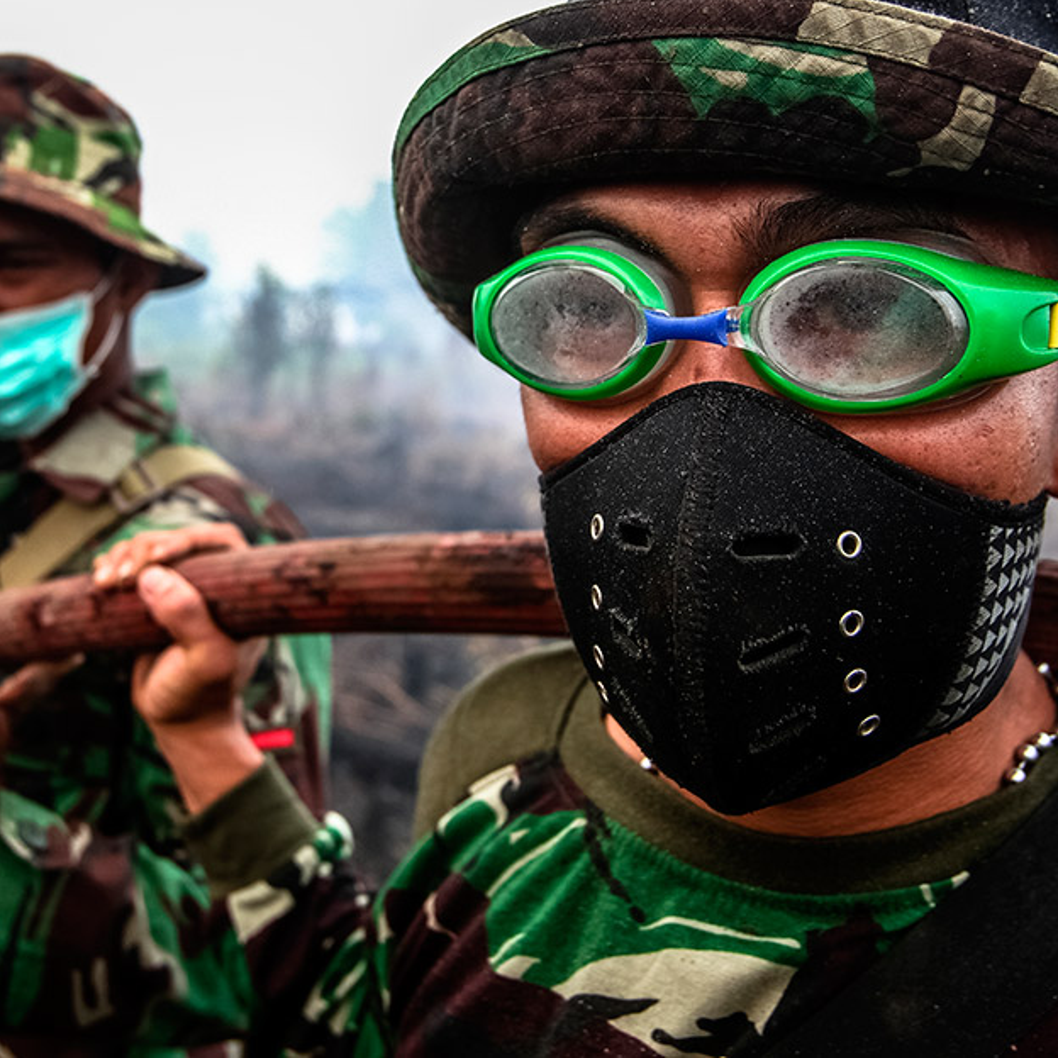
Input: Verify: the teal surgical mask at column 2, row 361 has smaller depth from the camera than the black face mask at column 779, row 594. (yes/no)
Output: No.
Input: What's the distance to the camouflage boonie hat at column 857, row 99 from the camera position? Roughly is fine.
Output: 29 centimetres.
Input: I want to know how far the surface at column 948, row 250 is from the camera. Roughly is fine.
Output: 31 centimetres.
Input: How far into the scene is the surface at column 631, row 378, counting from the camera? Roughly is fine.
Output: 33 centimetres.
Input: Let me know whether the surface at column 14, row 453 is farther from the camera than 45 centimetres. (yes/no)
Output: Yes.
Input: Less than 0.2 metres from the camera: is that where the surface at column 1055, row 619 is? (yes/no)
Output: No.
